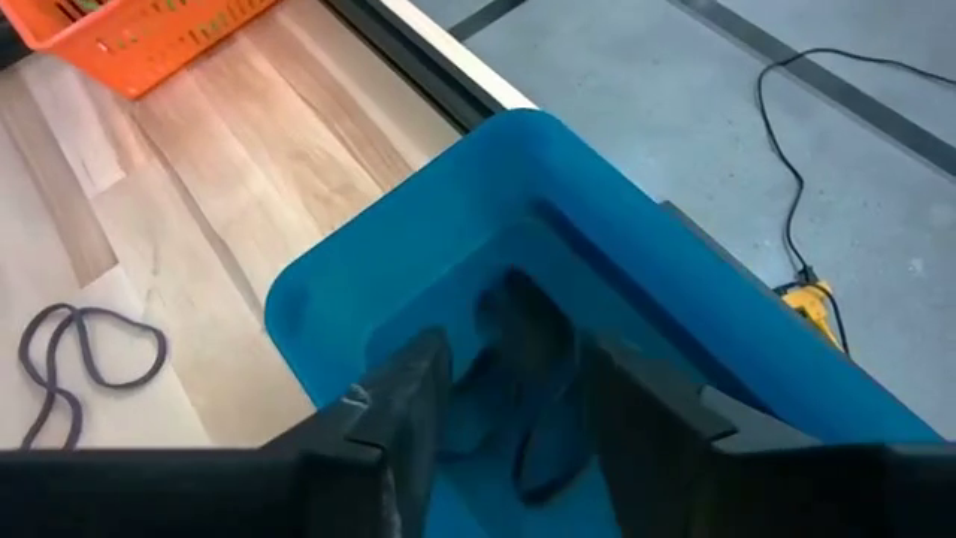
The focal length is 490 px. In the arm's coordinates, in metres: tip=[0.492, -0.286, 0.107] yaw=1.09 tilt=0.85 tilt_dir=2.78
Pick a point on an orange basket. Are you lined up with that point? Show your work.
Orange basket: pixel (127, 39)
Spot straight below the gripper: (534, 421)
Gap right in the picture ≈ -0.215 m
Gap up in the picture ≈ 0.203 m
Picture right, in the arm's axes = (cos(yaw), sin(yaw)) = (cos(1.09), sin(1.09)) = (0.462, 0.887)
Picture up, in the arm's axes = (-sin(yaw), cos(yaw)) = (-0.887, 0.462)
Move = gap right × picture right + gap up × picture up = -0.215 × (0.462, 0.887) + 0.203 × (-0.887, 0.462) = (-0.279, -0.097) m
Goal = tip + move = (0.492, -0.286) + (-0.279, -0.097) = (0.213, -0.383) m
Distance to move = √((-0.279)² + (-0.097)²) = 0.295 m
Lined up (within 0.02 m)? 0.295 ≥ 0.02, so no
